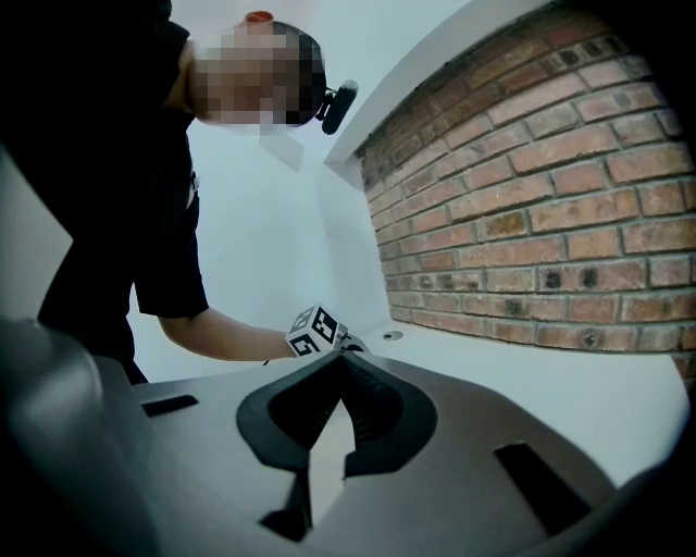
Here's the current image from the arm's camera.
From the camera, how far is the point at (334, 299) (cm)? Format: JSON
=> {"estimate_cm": 57}
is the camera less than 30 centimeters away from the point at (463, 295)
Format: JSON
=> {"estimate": false}
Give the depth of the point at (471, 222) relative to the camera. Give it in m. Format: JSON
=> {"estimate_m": 0.32}
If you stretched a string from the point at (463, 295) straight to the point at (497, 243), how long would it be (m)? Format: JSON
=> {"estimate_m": 0.15}
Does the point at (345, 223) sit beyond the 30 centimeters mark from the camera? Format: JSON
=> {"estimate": true}
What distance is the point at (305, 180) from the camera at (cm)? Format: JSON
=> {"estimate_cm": 60}
